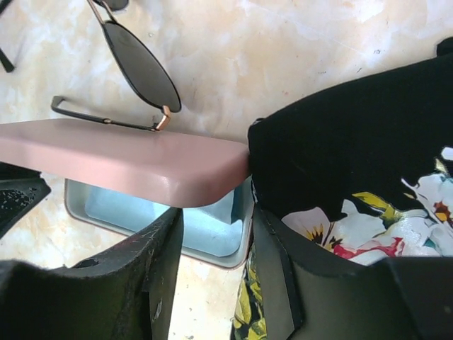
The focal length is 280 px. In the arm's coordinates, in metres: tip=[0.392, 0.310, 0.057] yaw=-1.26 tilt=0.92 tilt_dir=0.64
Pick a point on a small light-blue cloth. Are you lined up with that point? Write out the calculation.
Small light-blue cloth: at (213, 227)
Going straight down, the gripper lands at: (239, 203)
Gap right in the image ≈ -0.020 m
Gap up in the image ≈ -0.018 m
Image right, in the arm's axes = (cos(yaw), sin(yaw)) = (cos(-1.26), sin(-1.26)) = (0.306, -0.952)
Image up, in the arm's axes = (-sin(yaw), cos(yaw)) = (0.952, 0.306)
Move = gap right × image right + gap up × image up = -0.020 × (0.306, -0.952) + (-0.018) × (0.952, 0.306) = (-0.023, 0.014) m
Goal = tip + move = (0.392, 0.310) + (-0.023, 0.014) = (0.369, 0.324) m
Length of the move = √((-0.023)² + 0.014²) = 0.027 m
Lined up (within 0.02 m)? 0.027 ≥ 0.02, so no
